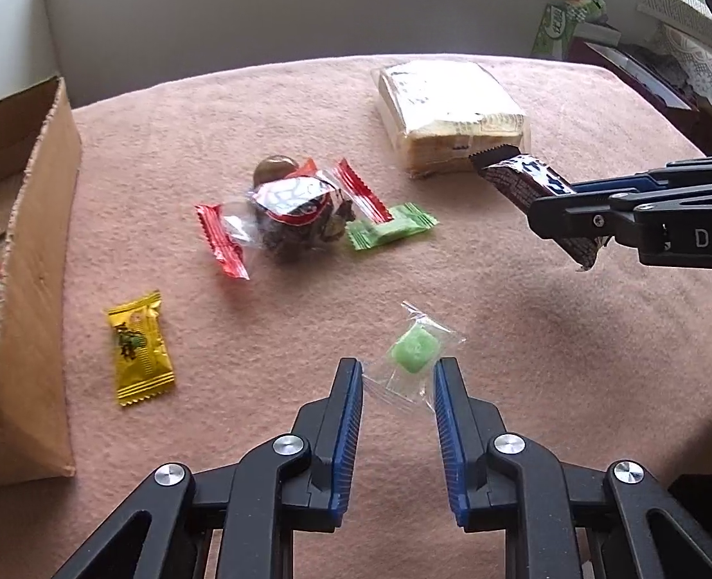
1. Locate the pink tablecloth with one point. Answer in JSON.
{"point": [534, 355]}
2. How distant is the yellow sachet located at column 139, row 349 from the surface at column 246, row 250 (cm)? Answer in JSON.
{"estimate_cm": 6.9}
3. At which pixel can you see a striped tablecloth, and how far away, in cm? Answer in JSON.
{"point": null, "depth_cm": null}
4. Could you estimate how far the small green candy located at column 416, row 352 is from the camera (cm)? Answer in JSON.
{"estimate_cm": 12.2}
